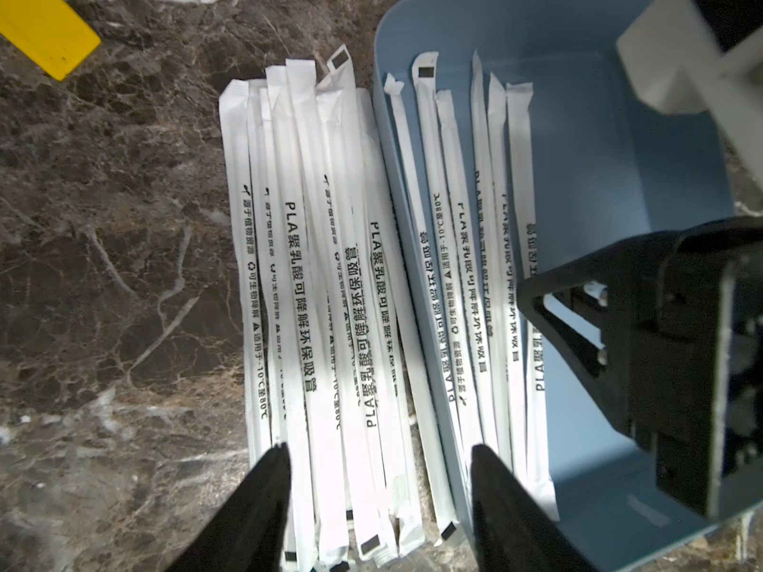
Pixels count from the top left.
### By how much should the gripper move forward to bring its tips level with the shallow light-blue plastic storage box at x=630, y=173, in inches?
About 6.0 inches, forward only.

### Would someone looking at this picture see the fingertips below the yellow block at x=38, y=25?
Yes.

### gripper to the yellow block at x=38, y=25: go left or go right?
Left for the yellow block at x=38, y=25.

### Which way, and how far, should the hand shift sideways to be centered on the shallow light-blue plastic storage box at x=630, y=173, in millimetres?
It comes to 169 millimetres right.

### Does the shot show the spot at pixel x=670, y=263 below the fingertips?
No.

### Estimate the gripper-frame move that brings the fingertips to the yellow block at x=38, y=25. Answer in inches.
It's 6.0 inches left, 4.7 inches up and 4.6 inches forward in the gripper's frame.

